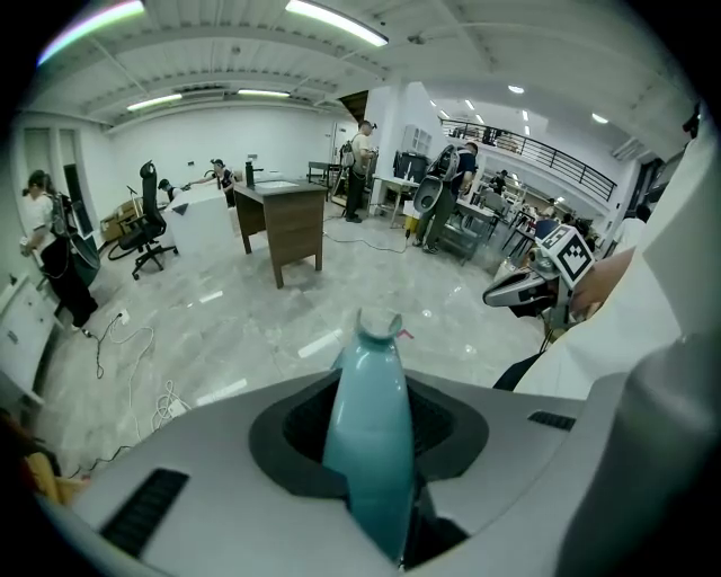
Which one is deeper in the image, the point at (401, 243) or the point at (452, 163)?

It's the point at (401, 243).

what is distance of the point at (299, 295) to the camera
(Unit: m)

I'd say 1.27 m.

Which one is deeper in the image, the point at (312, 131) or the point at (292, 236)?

Looks like the point at (312, 131).

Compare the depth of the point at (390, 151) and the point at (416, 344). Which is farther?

The point at (390, 151) sits farther back.

